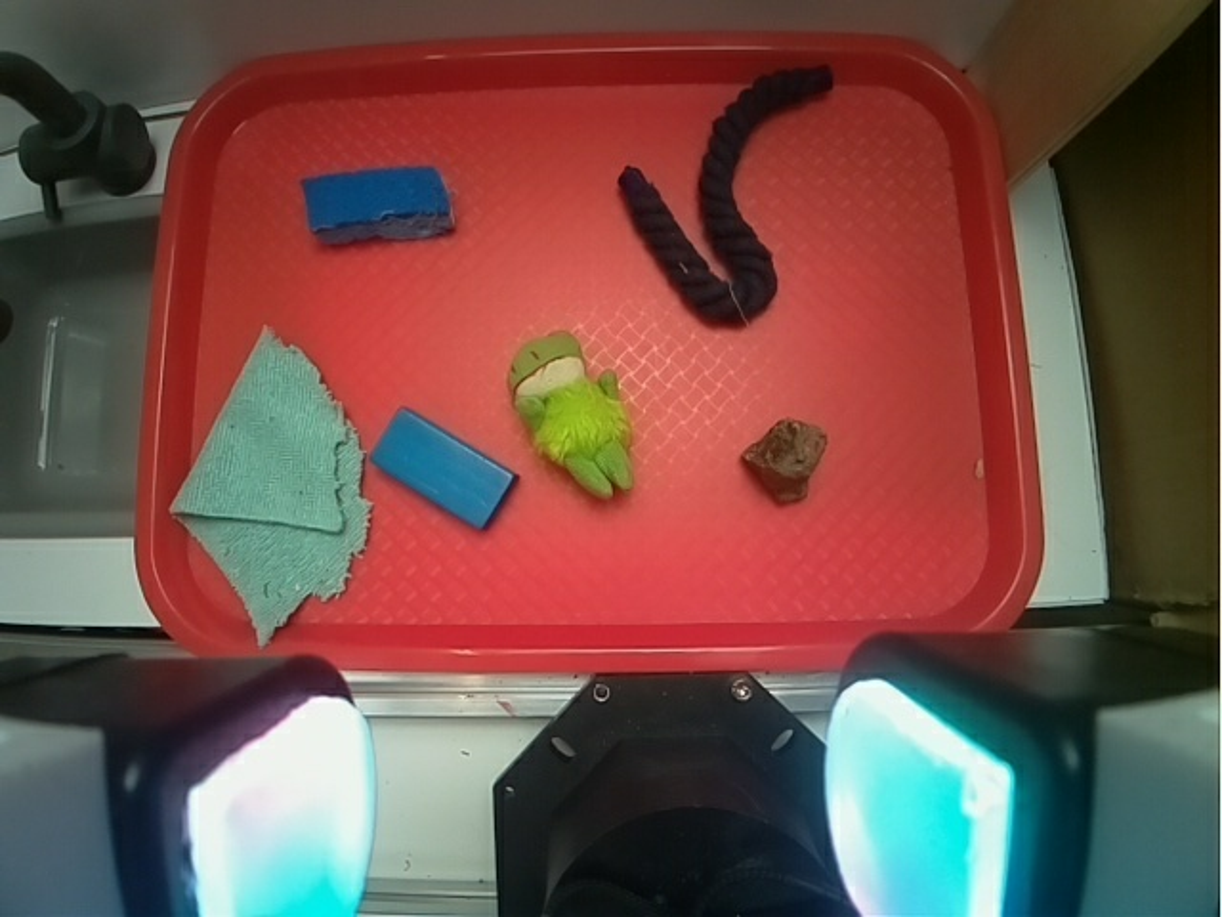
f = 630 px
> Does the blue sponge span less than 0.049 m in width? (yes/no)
yes
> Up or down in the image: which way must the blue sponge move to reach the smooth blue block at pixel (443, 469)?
down
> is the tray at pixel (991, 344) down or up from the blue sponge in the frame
down
